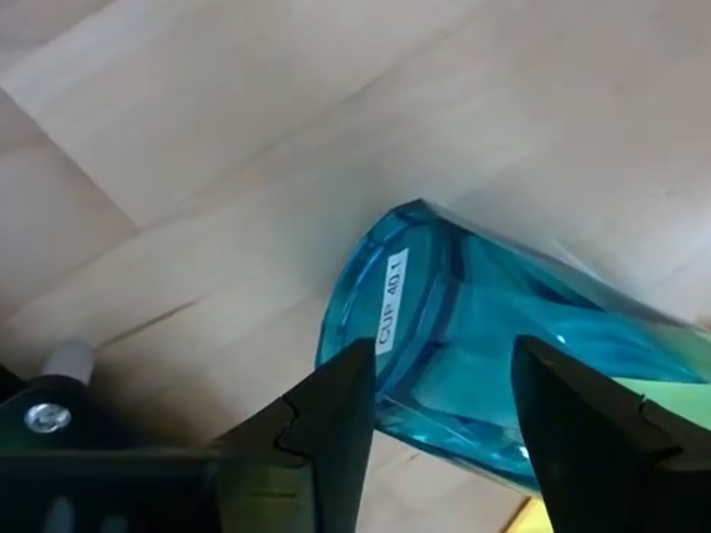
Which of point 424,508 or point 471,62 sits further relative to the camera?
point 424,508

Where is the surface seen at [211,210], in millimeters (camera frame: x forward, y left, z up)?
(145, 42, 16)

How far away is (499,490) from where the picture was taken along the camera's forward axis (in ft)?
0.838

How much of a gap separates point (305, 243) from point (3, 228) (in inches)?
3.19

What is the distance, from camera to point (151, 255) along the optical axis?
14.7 centimetres

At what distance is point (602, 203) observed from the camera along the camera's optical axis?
184 mm

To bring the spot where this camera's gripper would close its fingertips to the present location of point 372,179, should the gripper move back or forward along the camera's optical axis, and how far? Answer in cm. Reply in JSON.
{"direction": "forward", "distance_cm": 4.6}

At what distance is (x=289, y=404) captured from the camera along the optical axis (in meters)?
0.072

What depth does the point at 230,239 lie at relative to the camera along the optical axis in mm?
151

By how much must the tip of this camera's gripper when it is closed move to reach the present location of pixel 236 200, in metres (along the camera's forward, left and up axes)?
(0.038, 0.053, 0.040)

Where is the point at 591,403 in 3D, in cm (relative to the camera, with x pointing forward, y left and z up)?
(6.7, -3.4, -2.0)

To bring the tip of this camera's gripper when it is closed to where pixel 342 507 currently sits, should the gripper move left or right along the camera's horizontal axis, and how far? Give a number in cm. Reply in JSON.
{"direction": "left", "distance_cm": 2.0}

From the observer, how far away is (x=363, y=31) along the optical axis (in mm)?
134

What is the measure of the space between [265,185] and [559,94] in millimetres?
102

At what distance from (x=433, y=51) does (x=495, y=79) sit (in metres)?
0.023

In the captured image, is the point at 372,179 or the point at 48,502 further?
the point at 372,179

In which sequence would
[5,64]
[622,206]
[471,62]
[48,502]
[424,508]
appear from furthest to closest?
1. [424,508]
2. [622,206]
3. [471,62]
4. [5,64]
5. [48,502]

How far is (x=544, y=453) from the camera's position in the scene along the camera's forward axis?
0.243 feet

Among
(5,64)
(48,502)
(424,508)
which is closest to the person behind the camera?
(48,502)

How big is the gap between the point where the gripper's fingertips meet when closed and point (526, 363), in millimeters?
28

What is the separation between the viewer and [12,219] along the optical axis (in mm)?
133

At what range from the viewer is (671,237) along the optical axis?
20.3 centimetres

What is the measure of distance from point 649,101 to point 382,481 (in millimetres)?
196

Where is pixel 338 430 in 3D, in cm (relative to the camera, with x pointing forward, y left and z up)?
(6.8, 0.2, -2.3)

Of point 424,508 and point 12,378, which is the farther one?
point 424,508
